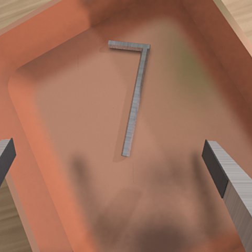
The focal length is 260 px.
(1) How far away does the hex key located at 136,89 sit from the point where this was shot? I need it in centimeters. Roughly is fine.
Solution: About 17 cm
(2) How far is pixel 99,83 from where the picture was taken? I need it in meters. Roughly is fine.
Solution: About 0.18 m
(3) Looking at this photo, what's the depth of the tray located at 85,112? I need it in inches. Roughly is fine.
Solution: About 7 in
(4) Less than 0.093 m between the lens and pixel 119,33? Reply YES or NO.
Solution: NO
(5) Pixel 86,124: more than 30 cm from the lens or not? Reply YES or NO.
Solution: NO
